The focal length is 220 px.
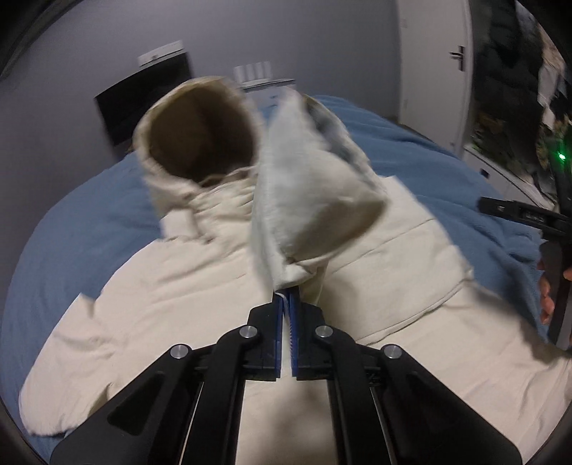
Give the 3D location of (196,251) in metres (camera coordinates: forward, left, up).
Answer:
(0.312, 0.136, -0.025)

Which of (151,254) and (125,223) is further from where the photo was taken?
(125,223)

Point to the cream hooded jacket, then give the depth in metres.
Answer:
(172, 303), 0.265 metres

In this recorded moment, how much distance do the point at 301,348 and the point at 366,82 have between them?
228.9 cm

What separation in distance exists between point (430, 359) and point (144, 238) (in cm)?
49.5

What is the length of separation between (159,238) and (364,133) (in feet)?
1.75

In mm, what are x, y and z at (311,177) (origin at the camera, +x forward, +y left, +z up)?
(81, -9, 21)

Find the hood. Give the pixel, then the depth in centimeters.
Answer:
[196, 136], 37.8 centimeters

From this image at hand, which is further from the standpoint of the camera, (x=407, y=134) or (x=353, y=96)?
(x=353, y=96)

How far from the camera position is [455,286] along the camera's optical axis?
22.3 centimetres

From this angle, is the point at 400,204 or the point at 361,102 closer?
the point at 400,204

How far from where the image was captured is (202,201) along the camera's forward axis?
1.061 ft

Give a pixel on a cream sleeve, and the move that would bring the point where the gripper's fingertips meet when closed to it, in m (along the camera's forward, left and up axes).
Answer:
[310, 200], offset (-0.049, -0.009, 0.047)

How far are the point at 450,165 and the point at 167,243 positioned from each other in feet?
1.94

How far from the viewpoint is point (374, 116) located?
0.57 metres

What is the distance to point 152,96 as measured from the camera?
1053mm

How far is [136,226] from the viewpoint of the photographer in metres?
0.40

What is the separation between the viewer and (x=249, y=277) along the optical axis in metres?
0.29

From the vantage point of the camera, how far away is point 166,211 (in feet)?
1.14

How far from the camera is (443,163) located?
1.261 ft
